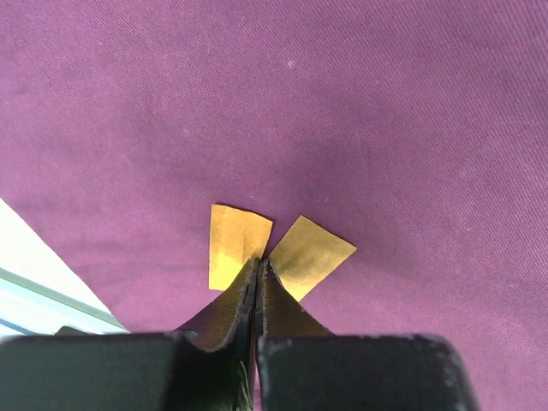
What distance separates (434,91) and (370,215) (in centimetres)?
4.5

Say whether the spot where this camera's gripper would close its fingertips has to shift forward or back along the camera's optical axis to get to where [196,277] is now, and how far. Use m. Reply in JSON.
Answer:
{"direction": "forward", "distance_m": 0.021}

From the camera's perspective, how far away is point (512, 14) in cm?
7.1

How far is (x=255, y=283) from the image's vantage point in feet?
0.375

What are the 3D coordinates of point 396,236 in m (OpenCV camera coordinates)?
(0.041, 0.010, 0.118)

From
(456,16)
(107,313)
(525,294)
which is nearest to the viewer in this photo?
(456,16)

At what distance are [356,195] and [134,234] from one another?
0.354 feet

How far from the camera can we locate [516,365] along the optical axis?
14.4 centimetres

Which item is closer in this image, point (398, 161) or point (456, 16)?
point (456, 16)

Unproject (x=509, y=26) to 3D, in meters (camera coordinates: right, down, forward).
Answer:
(0.050, -0.040, 0.072)

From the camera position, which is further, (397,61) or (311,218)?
(311,218)

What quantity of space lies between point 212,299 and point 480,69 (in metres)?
0.153

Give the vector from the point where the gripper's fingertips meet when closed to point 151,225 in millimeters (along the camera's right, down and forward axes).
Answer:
(-50, -16, 4)

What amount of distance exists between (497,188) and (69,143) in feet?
0.504

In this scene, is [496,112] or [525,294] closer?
[496,112]

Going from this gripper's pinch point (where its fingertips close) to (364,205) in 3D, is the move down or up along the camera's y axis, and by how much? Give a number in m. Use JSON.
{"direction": "up", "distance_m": 0.025}

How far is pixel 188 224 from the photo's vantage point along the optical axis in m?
0.144

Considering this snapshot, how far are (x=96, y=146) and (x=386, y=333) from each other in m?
0.150

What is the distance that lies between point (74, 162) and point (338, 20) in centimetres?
12.0

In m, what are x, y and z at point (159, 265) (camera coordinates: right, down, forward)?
(-0.062, 0.029, 0.171)

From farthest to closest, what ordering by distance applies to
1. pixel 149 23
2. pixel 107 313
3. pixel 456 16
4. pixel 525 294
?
1. pixel 107 313
2. pixel 525 294
3. pixel 149 23
4. pixel 456 16

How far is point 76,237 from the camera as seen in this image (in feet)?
0.576

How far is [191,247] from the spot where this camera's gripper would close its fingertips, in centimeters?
3.4

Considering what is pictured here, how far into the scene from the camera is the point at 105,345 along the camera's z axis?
0.033 m

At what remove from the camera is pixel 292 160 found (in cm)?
11.0

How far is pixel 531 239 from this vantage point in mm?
103

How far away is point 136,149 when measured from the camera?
125mm
